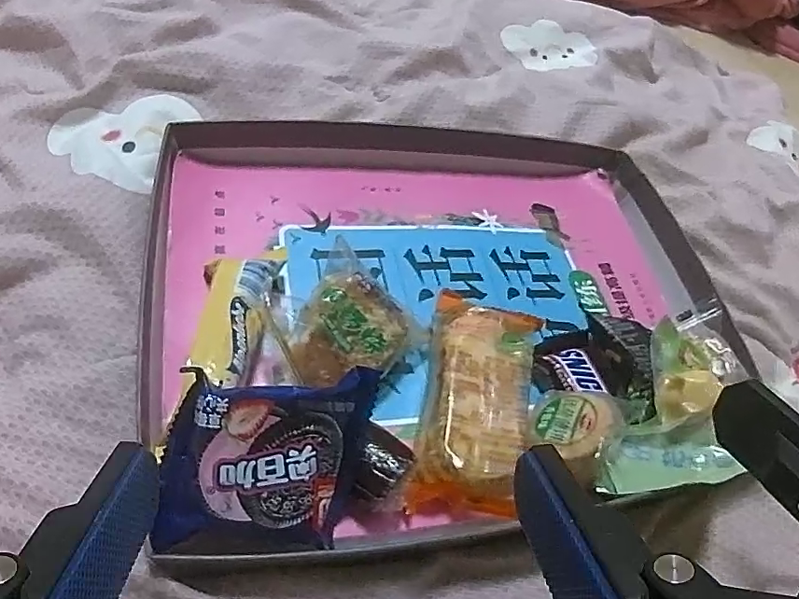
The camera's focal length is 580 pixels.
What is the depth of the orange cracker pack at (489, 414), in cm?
23.9
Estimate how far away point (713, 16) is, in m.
0.833
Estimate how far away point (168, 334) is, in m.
0.246
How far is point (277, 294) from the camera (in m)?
0.268
